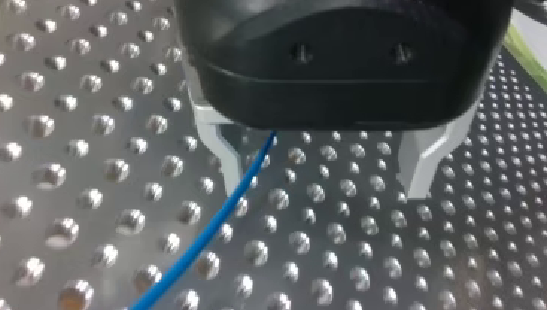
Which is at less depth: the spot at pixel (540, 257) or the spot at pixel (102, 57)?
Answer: spot at pixel (102, 57)
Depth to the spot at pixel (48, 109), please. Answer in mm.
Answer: 161
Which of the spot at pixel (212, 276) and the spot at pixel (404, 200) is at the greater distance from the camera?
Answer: spot at pixel (404, 200)
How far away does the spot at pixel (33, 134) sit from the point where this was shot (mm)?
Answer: 152
